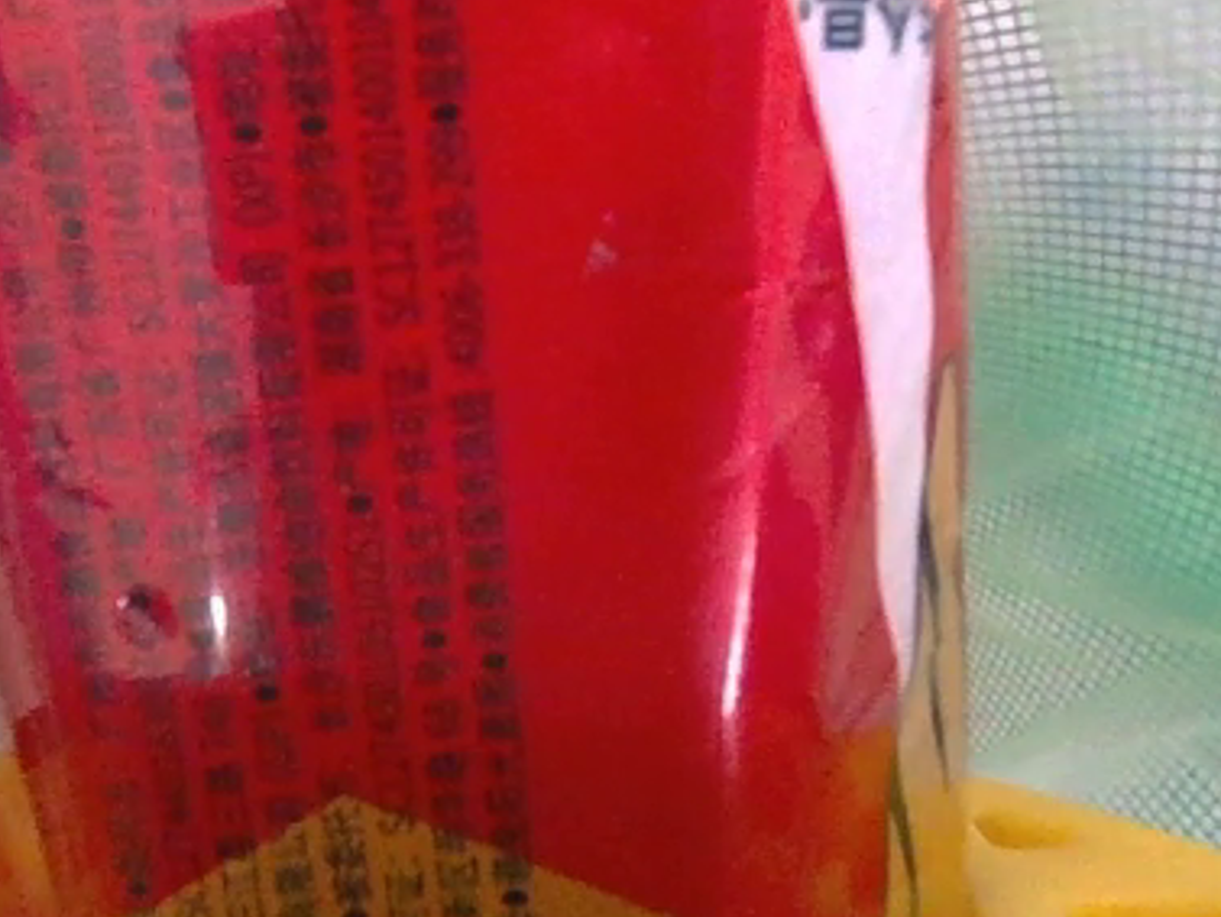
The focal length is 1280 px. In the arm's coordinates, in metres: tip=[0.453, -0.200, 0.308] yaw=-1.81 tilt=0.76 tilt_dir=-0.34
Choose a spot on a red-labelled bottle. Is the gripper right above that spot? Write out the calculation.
Red-labelled bottle: at (419, 393)
Going straight down, the gripper lands at: (505, 835)
Error right in the picture ≈ -0.007 m
Error up in the picture ≈ 0.020 m
Picture right, in the arm's axes = (cos(yaw), sin(yaw)) = (cos(-1.81), sin(-1.81)) = (-0.237, -0.972)
Picture up, in the arm's axes = (-sin(yaw), cos(yaw)) = (0.972, -0.237)
Move = error right · picture right + error up · picture up = -0.007 · (-0.237, -0.972) + 0.020 · (0.972, -0.237) = (0.021, 0.002) m
New position = tip + move = (0.453, -0.200) + (0.021, 0.002) = (0.474, -0.198) m
Distance to move = √(0.021² + 0.002²) = 0.021 m
Lined up (within 0.02 m)? 0.021 ≥ 0.02, so no
